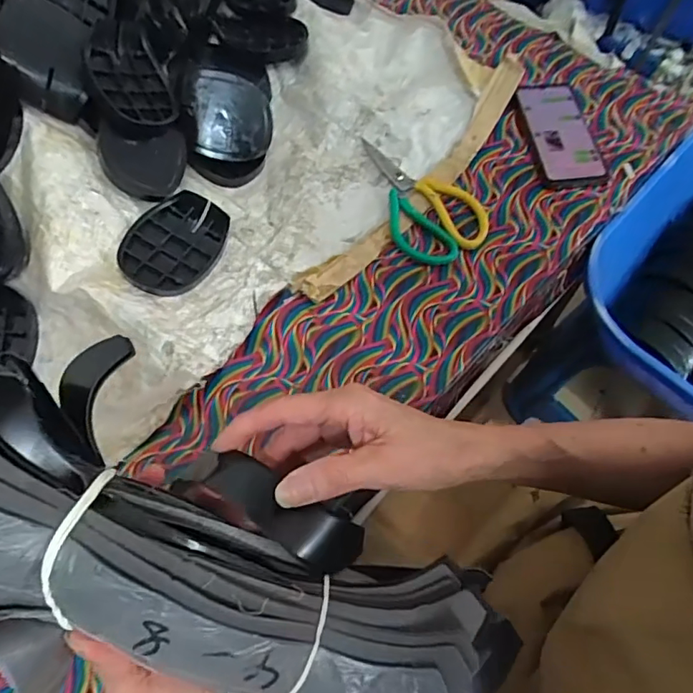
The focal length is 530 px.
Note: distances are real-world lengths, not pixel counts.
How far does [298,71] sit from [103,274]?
1.160ft

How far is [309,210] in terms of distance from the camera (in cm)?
60.1

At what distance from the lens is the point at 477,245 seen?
589 mm

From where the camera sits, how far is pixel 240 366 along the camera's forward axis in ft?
1.71

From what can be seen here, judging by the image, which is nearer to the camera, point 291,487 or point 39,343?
point 291,487

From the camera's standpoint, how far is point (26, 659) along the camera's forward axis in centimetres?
24.5

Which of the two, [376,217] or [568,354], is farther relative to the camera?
[568,354]

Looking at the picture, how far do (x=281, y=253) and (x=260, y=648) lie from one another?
0.41m

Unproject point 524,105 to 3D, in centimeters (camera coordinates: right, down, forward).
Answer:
(23.2, -31.4, 69.1)

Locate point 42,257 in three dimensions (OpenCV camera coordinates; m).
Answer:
(-0.301, -0.088, 0.524)

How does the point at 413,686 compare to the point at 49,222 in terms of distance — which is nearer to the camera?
the point at 413,686

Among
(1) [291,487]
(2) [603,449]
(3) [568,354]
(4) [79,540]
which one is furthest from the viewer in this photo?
(3) [568,354]

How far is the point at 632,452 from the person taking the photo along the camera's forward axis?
1.248 feet

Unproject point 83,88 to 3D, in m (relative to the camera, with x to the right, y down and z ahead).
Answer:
(-0.266, -0.261, 0.536)

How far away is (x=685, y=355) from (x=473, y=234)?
0.38 meters

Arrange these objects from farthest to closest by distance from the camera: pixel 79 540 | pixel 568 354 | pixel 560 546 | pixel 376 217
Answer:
pixel 568 354 > pixel 376 217 > pixel 560 546 > pixel 79 540

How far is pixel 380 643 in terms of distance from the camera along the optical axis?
0.26 meters

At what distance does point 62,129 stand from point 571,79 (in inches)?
25.73

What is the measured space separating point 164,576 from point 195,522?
1.43 inches

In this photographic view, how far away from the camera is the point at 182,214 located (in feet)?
1.87

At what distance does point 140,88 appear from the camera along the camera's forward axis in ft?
1.92

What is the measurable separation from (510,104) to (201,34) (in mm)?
396

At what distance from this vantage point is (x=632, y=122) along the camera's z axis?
0.70 m
